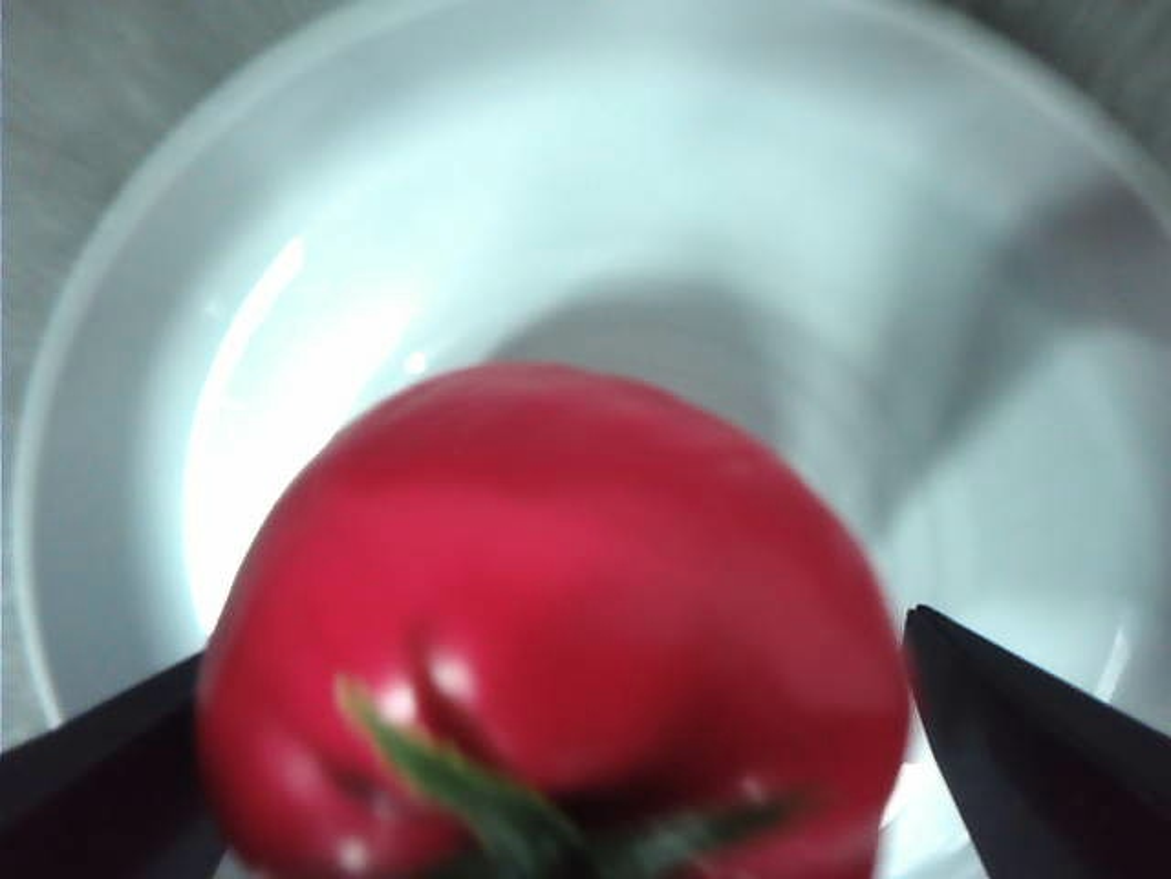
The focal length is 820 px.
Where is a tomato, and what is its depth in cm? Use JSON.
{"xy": [571, 577], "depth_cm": 7.1}
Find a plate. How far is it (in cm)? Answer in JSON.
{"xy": [835, 220], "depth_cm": 12.0}
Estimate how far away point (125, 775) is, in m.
0.086
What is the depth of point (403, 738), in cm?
6.7
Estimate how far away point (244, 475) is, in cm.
13.6
